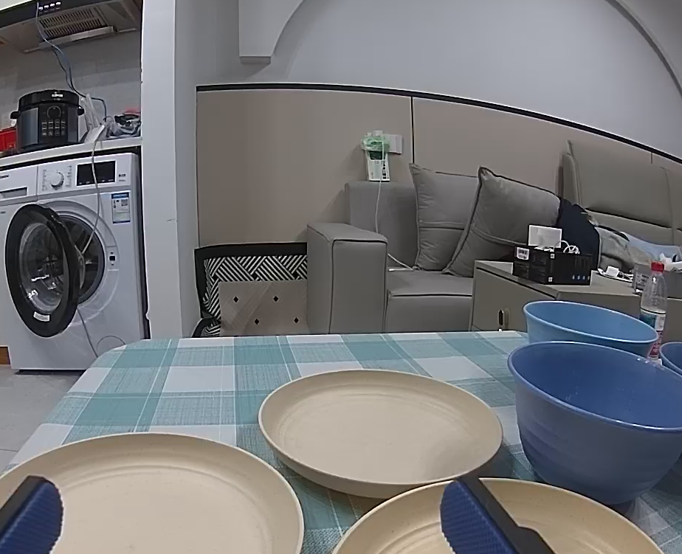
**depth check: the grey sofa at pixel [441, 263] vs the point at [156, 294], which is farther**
the grey sofa at pixel [441, 263]

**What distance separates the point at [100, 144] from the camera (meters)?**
1.479 meters

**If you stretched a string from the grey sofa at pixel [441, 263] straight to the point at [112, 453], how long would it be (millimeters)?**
1793 millimeters

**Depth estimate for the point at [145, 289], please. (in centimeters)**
159.9 centimeters

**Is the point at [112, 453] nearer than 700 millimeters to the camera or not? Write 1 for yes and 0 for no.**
1

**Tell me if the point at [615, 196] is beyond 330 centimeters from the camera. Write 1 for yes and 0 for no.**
0

